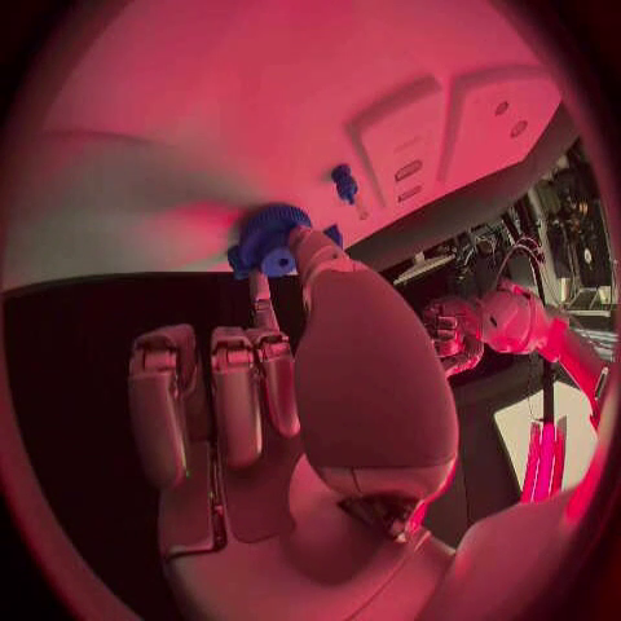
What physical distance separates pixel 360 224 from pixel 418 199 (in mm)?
74

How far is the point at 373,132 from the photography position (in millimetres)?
70

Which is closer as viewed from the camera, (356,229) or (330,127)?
(330,127)

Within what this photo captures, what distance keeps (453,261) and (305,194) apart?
63.55 inches

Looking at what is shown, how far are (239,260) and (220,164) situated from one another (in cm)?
7.7

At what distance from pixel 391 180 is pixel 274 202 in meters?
0.09

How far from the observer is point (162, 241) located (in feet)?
0.30

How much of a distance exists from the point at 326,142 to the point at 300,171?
0.02 meters

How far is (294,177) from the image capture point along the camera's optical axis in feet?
0.31

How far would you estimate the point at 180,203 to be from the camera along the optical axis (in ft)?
0.25

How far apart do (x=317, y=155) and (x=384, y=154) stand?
1.76 inches

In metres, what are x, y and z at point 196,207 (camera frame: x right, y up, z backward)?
(-0.065, 0.048, -0.084)

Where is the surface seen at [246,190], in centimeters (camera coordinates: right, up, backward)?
(-3.5, 5.6, -9.1)

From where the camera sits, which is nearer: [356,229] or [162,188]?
[162,188]

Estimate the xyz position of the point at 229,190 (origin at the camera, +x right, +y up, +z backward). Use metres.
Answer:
(-0.043, 0.054, -0.085)

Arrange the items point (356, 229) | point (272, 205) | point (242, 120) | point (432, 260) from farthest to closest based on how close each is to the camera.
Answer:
point (432, 260) > point (356, 229) > point (272, 205) > point (242, 120)

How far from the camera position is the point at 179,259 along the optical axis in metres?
0.12

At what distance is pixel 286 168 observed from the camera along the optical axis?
87 mm

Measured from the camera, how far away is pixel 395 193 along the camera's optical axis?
0.13 metres

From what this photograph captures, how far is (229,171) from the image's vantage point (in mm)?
73

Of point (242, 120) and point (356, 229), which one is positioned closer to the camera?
point (242, 120)

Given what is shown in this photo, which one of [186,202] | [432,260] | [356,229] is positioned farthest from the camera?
[432,260]

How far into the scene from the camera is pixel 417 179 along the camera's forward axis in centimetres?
11.8
